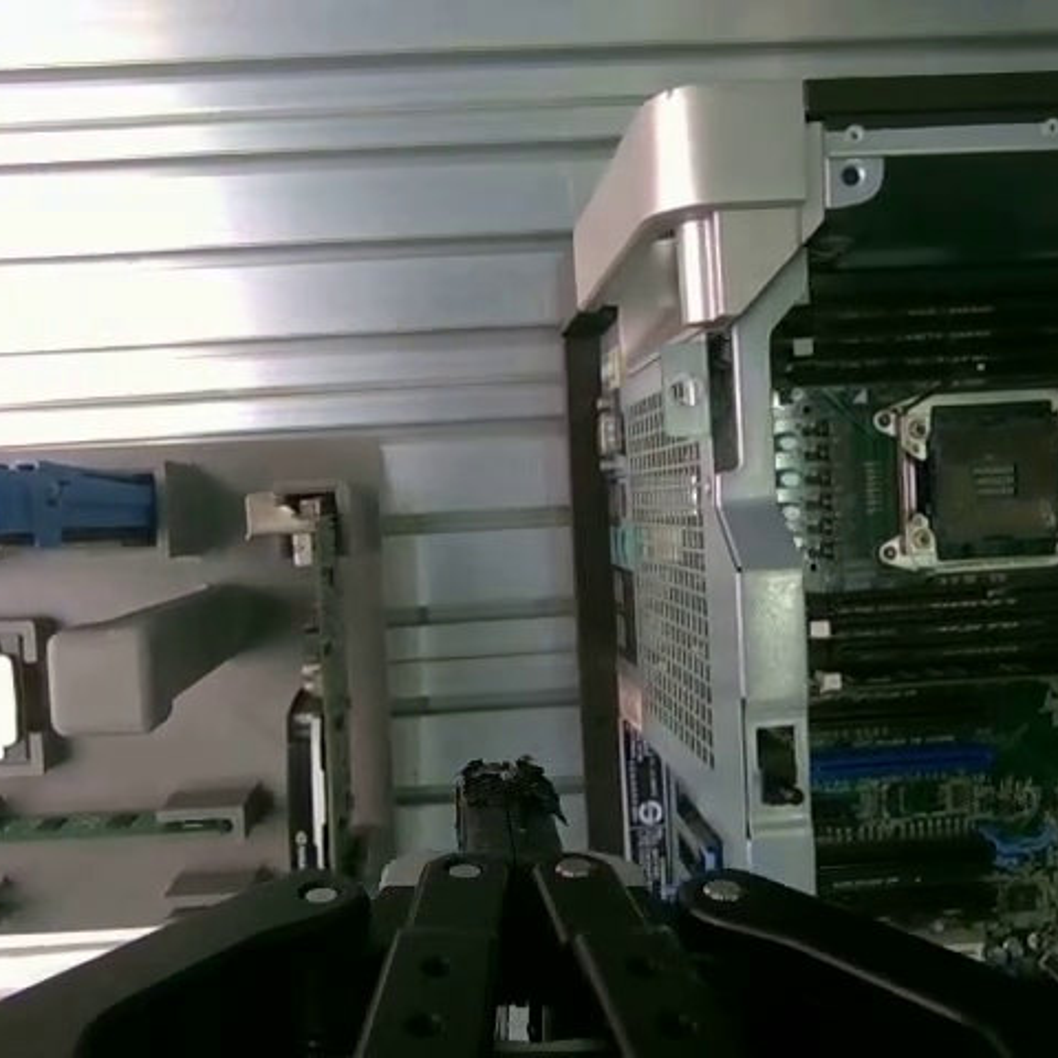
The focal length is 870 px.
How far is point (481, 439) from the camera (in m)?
0.377
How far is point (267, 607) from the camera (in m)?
0.373
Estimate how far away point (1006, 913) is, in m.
0.373
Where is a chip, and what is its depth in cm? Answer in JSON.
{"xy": [999, 474], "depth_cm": 36.5}
